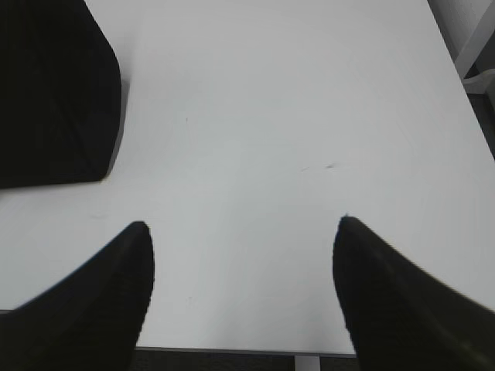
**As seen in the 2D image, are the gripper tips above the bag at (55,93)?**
no

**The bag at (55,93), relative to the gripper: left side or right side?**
left

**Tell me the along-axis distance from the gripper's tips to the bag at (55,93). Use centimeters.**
22.8

